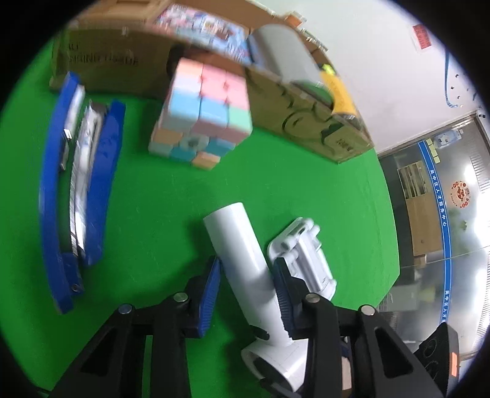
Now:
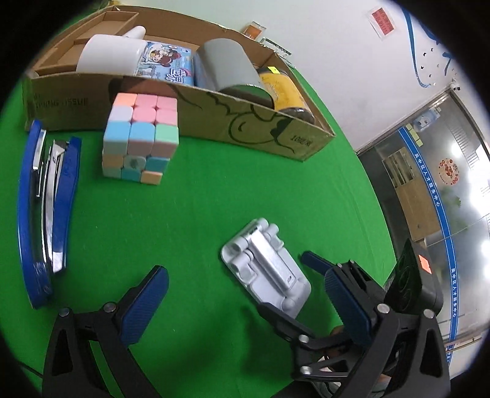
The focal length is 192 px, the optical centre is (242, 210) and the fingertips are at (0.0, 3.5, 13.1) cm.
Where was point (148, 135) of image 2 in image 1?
[219, 115]
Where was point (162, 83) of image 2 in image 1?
[233, 62]
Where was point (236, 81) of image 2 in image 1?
[304, 77]
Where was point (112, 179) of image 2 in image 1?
[157, 155]
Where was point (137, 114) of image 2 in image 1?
[205, 89]
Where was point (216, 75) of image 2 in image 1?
[279, 65]
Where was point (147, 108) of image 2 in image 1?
[216, 85]
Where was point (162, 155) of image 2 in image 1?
[230, 139]
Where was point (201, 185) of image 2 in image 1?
[251, 174]
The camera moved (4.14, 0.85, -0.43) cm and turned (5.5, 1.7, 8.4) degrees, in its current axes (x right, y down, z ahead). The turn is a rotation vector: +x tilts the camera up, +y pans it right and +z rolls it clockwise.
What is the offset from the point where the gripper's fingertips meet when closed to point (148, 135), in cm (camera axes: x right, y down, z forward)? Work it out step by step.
In image 1: (219, 115)
Lens distortion: too large to triangulate
Estimated depth ~ 11.3 cm
Right of the camera ~ -6.5 cm
Down from the camera ~ -5.2 cm
From the fingertips = (right, down, depth) - fingertips = (-6.5, -5.2, 11.3) - (0.0, 3.5, 13.1) = (-6.5, -8.7, -1.8) cm
Between the fingers? no
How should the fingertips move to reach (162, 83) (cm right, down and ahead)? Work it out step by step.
In image 1: (233, 62)
Lens distortion: too large to triangulate
Estimated depth ~ 12.5 cm
Right of the camera ~ -6.8 cm
Down from the camera ~ -10.7 cm
From the fingertips = (right, down, depth) - fingertips = (-6.8, -10.7, 12.5) - (0.0, 3.5, 13.1) = (-6.8, -14.2, -0.6) cm
Between the fingers? no
